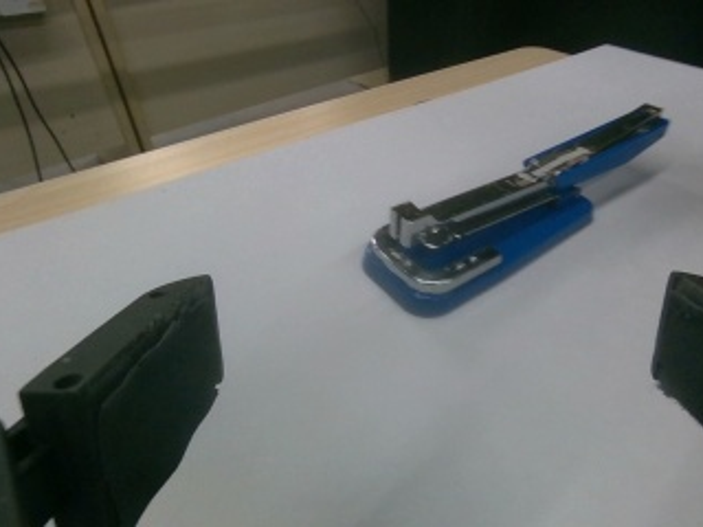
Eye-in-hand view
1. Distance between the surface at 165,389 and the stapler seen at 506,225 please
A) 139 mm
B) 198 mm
B)
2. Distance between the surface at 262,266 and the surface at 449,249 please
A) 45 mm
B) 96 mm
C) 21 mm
B)
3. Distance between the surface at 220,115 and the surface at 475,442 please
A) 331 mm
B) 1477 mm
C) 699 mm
B)
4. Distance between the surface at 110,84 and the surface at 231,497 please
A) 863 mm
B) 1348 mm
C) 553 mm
B)
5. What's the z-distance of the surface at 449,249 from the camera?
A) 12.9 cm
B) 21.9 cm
B)
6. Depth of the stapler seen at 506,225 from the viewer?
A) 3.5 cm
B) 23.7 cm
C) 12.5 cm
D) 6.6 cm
B)
